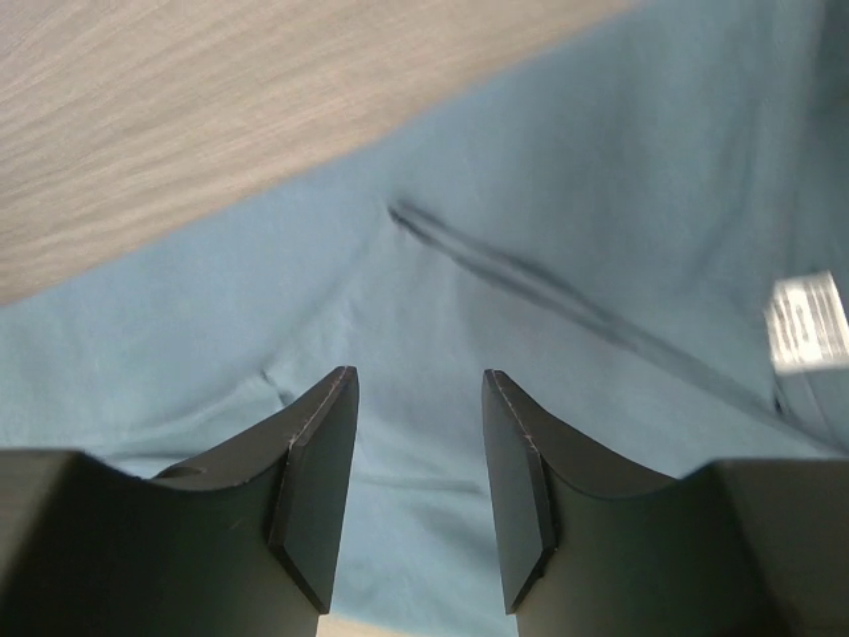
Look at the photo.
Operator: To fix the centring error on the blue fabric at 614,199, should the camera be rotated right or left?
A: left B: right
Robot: B
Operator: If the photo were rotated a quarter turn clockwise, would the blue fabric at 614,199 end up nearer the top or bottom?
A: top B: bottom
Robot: B
